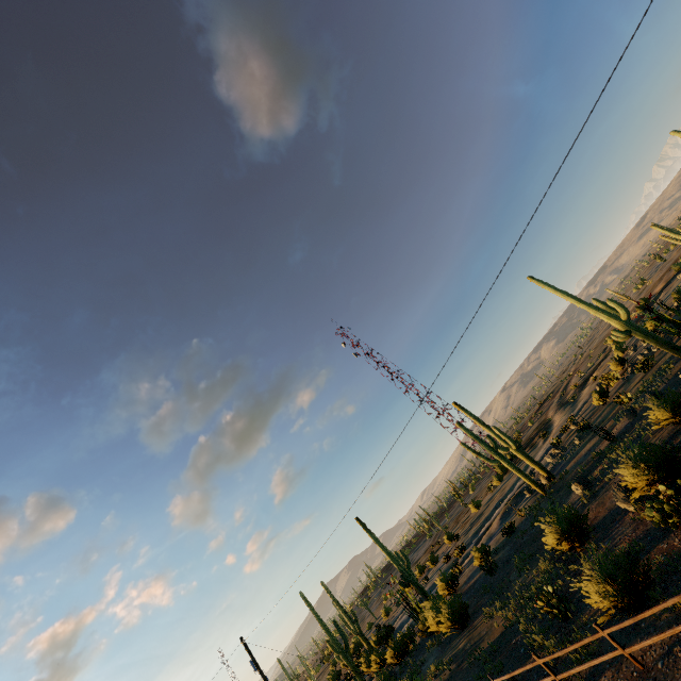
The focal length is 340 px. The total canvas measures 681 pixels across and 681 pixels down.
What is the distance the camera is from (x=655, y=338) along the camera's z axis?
20969mm

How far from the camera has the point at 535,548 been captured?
778 inches

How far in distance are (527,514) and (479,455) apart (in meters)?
5.13

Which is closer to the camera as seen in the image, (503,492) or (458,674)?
(458,674)

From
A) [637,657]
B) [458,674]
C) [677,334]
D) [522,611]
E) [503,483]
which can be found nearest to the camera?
[637,657]

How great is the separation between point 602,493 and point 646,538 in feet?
24.0

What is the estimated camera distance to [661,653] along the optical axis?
7.41m

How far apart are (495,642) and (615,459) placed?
11960mm

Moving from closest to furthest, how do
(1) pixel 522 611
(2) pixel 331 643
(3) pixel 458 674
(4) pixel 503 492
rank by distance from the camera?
(1) pixel 522 611, (3) pixel 458 674, (2) pixel 331 643, (4) pixel 503 492

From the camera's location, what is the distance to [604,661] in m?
8.63

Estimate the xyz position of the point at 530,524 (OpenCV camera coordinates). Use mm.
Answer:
(12943, 12508, 23203)

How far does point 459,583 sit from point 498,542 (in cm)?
467

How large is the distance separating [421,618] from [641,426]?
20256 millimetres

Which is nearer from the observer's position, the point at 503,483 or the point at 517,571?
the point at 517,571

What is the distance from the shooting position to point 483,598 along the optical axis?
20953 millimetres

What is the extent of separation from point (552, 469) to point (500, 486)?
35.4m

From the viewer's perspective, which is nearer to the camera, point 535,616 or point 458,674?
point 535,616

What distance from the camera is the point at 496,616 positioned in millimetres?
17438

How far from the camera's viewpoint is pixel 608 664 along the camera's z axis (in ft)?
27.7

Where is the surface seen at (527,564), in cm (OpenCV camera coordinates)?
(1043, 1251, 1902)

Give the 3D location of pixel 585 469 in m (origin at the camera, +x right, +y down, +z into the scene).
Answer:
(16.58, 8.74, 23.02)

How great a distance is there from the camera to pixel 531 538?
2194 cm

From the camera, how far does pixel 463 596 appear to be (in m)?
25.2
